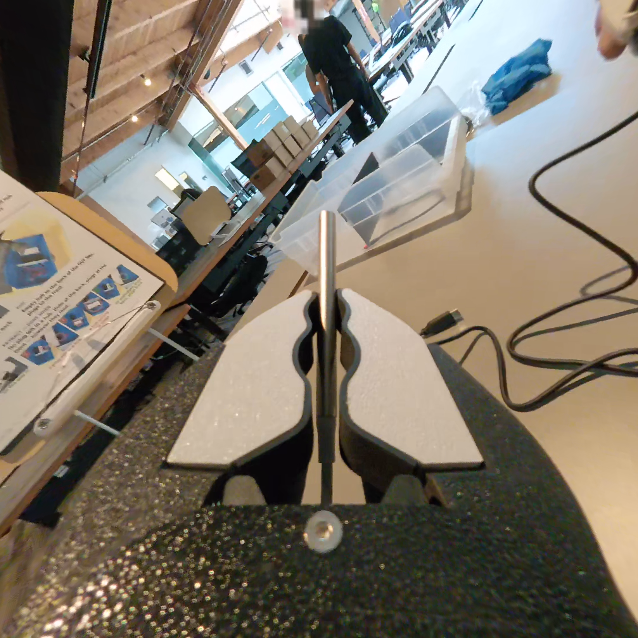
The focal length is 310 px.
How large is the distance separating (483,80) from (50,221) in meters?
0.87

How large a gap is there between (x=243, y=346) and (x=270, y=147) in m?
2.83

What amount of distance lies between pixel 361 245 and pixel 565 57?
1.435ft

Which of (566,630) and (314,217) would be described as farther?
(314,217)

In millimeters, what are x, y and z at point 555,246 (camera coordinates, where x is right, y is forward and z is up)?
(199, 257, 61)

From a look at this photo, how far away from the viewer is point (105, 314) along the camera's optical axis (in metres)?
0.46

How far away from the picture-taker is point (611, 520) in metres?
0.14

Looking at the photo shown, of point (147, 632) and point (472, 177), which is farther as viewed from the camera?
point (472, 177)

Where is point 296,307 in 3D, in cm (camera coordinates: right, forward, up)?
(-0.8, 11.2, 0.4)

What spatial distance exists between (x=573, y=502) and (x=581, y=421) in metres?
0.15

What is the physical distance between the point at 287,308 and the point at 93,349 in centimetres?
45.3

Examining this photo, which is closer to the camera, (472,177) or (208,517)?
(208,517)

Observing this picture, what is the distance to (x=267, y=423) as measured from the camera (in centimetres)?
7.1

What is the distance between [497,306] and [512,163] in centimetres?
24.1

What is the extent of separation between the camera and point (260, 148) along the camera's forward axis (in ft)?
8.45

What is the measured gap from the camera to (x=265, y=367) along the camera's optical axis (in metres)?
0.09

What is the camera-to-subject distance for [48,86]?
9.188 feet

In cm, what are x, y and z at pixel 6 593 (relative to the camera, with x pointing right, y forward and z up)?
(-255.2, 261.6, -223.7)

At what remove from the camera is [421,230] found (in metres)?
0.42

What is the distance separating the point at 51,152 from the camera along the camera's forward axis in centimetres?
366.2

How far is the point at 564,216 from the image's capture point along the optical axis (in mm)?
269
